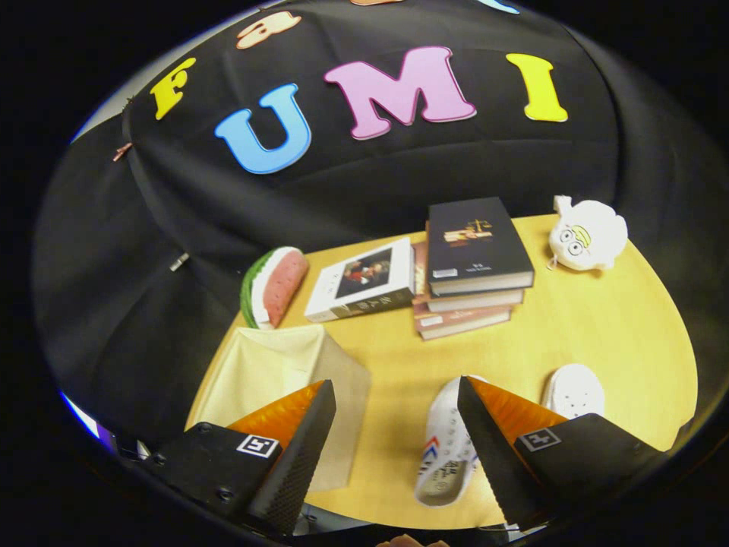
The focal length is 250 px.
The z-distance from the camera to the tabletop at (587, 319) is 29.4 cm.
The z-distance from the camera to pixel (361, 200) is 77.2 cm.
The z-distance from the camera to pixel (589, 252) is 33.5 cm.
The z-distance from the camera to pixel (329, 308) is 51.8 cm.
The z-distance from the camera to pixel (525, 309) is 37.6 cm.
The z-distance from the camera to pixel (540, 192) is 62.2 cm.
